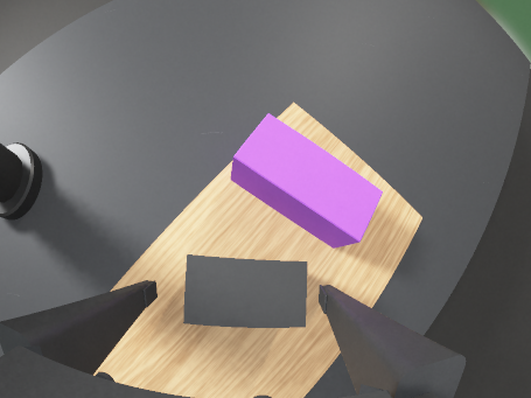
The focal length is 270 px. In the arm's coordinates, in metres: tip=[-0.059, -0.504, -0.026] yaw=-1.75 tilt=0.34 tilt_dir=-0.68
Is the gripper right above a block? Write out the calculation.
Block: pixel (245, 292)
Going straight down, the gripper lands at: (232, 289)
Offset right in the image: about 0.010 m
Offset up in the image: about -0.002 m
Image right, in the arm's axes = (cos(yaw), sin(yaw)) = (cos(-1.75), sin(-1.75)) = (-0.178, -0.984)
Image up, in the arm's axes = (-sin(yaw), cos(yaw)) = (0.984, -0.178)
Move = offset right * image right + offset up * image up = 0.010 * (-0.178, -0.984) + (-0.002) * (0.984, -0.178) = (-0.004, -0.009) m
Target = tip + move = (-0.059, -0.504) + (-0.004, -0.009) = (-0.063, -0.513) m
Distance to move = sqrt((-0.004)^2 + (-0.009)^2) = 0.010 m
Lined up (within 0.02 m)? 0.010 < 0.02, so yes
